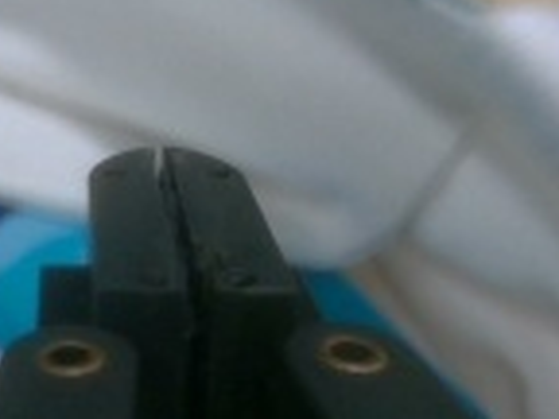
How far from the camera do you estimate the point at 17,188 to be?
16.9 centimetres

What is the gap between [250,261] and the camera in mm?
84

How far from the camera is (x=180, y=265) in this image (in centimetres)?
8.4

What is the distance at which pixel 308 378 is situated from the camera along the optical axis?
70 millimetres

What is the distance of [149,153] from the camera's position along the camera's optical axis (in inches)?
4.58

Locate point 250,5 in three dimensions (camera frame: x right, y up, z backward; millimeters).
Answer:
(-6, 42, -176)

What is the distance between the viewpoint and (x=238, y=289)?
0.079 m

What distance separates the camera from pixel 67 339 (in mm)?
71

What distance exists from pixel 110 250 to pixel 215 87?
0.333 ft

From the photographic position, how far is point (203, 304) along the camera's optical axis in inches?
3.17

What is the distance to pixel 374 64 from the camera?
6.62 inches

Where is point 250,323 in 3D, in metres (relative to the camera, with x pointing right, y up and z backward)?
(-0.003, -0.010, -0.079)

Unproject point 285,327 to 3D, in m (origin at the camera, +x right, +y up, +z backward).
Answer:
(0.000, -0.011, -0.080)
